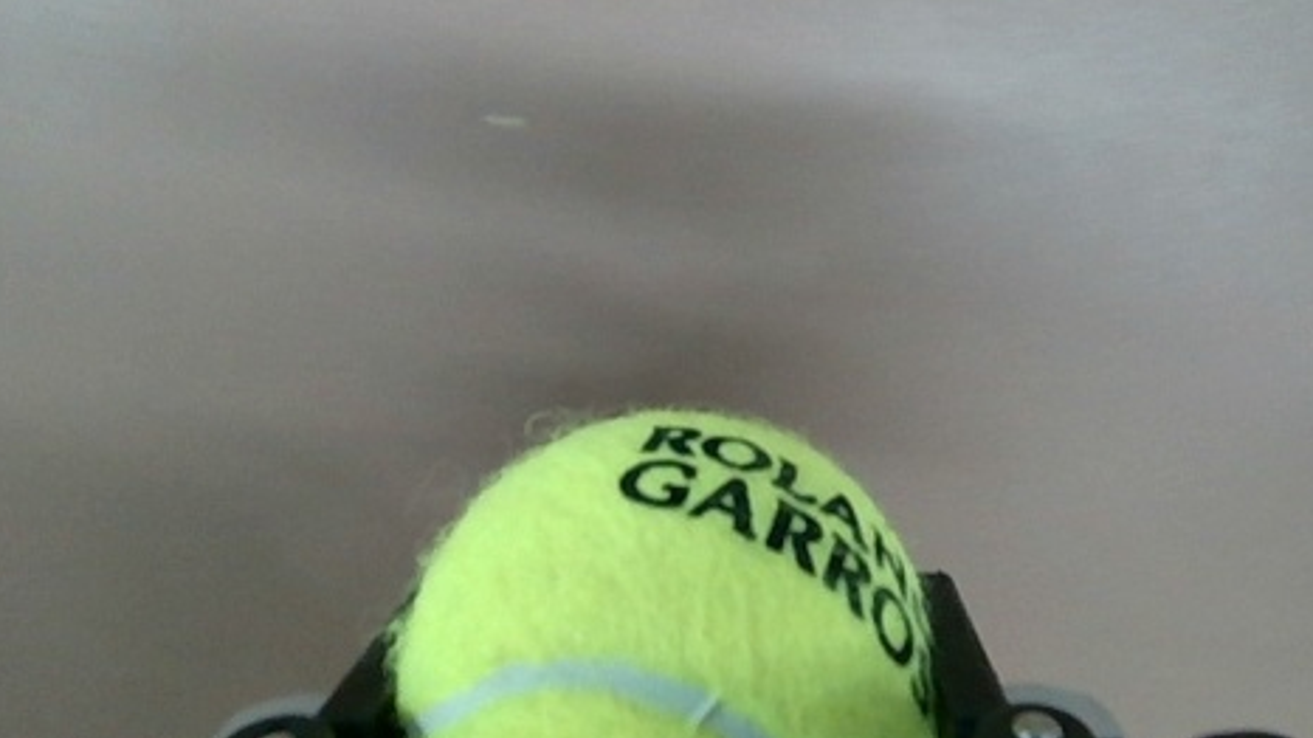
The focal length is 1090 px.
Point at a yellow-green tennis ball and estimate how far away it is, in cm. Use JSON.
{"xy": [666, 638], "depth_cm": 11.4}
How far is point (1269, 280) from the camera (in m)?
0.320
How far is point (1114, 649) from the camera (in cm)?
33.6
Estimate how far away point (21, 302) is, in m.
0.360
